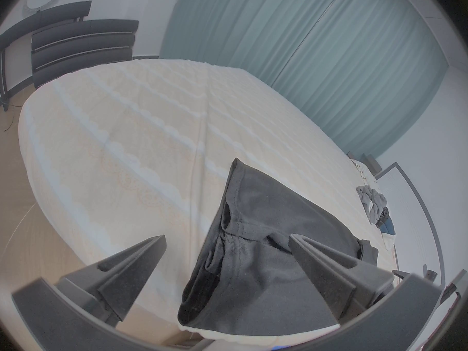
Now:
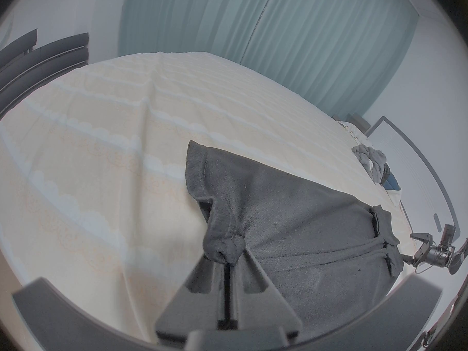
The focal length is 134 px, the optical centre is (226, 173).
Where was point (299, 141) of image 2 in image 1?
[308, 171]
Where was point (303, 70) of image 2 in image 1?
[329, 104]
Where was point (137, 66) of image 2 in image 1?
[190, 75]
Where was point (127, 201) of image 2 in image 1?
[194, 183]
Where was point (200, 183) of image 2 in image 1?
[240, 184]
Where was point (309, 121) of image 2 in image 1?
[322, 155]
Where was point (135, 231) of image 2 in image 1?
[198, 203]
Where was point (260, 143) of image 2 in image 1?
[278, 166]
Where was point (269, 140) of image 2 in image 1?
[285, 166]
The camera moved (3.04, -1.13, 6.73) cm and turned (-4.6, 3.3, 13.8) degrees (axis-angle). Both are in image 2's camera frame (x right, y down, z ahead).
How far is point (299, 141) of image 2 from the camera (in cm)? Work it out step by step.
In image 1: (308, 171)
Lens distortion: too large to triangulate
Depth ≈ 27.4 cm
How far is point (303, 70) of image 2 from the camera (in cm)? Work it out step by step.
In image 1: (329, 104)
Lens distortion: too large to triangulate
Depth ≈ 105.2 cm
